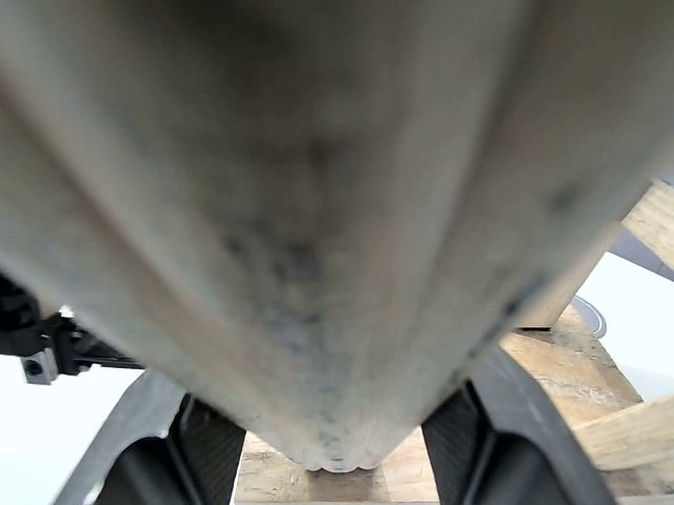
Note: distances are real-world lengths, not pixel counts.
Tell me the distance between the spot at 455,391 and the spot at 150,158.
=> 6.6 centimeters.
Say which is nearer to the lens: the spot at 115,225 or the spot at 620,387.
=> The spot at 115,225.
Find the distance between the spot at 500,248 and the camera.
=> 4.4 centimeters.
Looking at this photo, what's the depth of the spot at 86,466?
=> 5.2 centimeters.
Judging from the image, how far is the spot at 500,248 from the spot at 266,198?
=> 3.2 centimeters.
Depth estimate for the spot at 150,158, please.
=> 3.6 centimeters.
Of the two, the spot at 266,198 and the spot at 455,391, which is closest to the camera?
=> The spot at 266,198.
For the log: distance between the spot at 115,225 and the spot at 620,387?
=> 26.6 centimeters.
